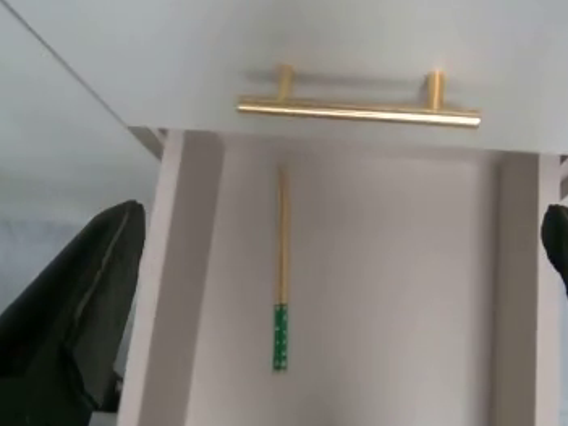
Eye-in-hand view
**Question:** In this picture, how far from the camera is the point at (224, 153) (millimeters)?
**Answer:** 619 mm

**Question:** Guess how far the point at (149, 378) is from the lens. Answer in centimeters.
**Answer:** 46.9 cm

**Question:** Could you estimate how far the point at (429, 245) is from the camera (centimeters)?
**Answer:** 58.8 cm

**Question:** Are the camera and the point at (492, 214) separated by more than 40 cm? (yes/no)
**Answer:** yes

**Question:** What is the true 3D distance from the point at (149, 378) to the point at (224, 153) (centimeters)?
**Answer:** 26.6 cm

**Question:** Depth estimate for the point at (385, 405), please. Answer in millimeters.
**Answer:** 553 mm

